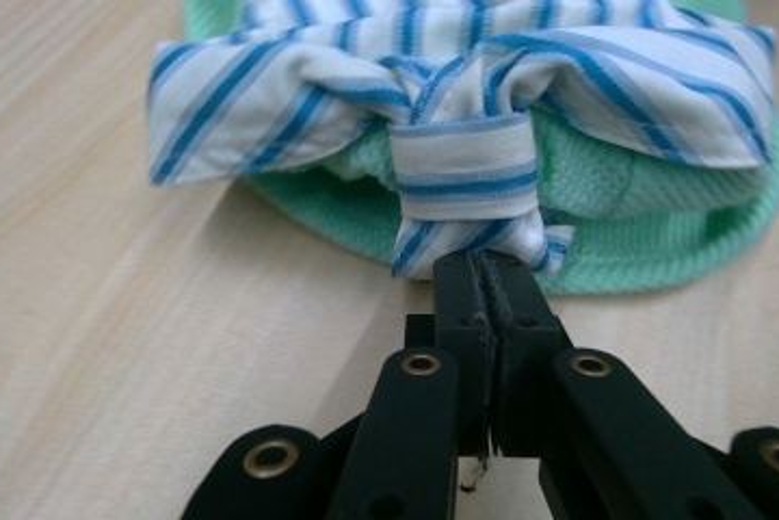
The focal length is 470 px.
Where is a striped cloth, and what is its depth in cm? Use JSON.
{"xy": [645, 70], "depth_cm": 8.2}
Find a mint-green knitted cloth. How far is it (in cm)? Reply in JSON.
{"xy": [611, 200], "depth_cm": 9.5}
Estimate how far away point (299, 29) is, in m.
0.101
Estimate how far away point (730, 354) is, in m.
0.120
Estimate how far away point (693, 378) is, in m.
0.117
